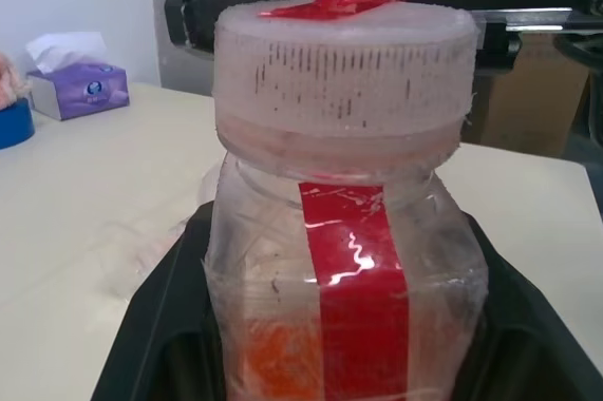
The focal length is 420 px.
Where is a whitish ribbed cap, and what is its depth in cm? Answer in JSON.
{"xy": [362, 92], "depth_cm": 5.5}
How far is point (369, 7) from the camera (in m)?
0.07
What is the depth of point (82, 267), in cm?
32.2
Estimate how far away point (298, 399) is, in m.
0.06
